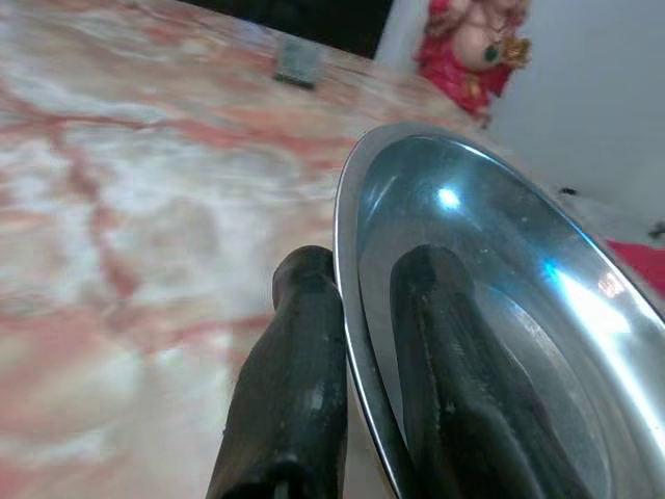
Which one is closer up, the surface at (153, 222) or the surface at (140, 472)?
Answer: the surface at (140, 472)
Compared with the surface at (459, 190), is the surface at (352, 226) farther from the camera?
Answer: no
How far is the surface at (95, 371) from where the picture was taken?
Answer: 18.0 centimeters
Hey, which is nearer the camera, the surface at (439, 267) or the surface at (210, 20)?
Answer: the surface at (439, 267)
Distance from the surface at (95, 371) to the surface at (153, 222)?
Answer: 11.0 centimeters
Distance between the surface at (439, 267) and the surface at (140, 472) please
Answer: 14.0 centimeters
